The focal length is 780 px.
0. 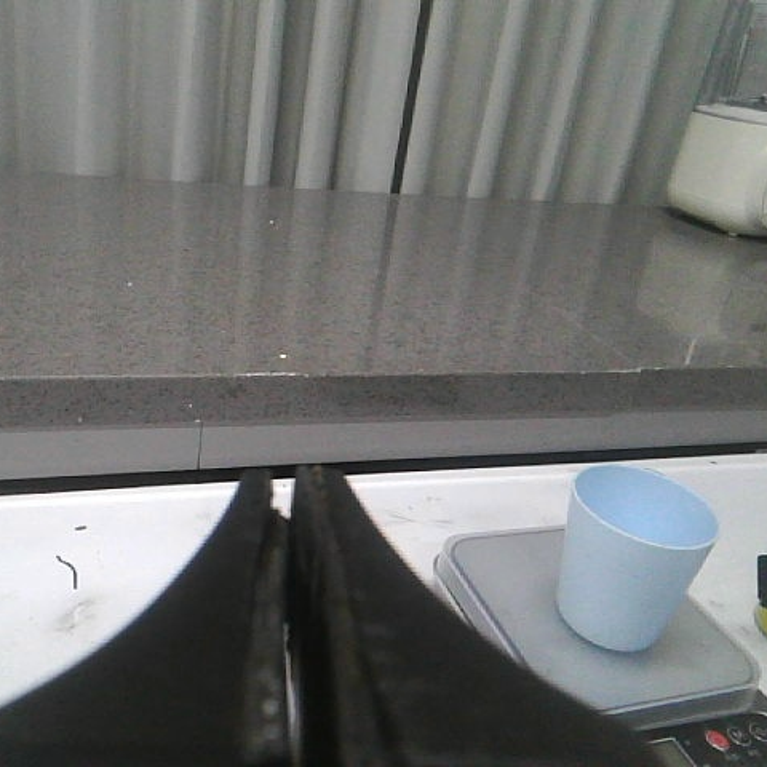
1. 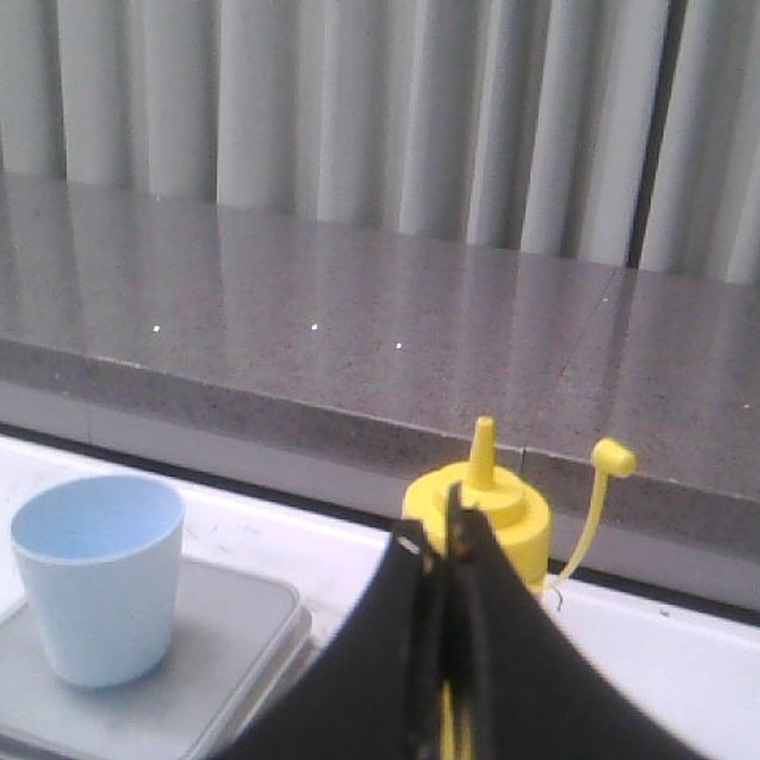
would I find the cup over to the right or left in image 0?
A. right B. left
A
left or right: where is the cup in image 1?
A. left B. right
A
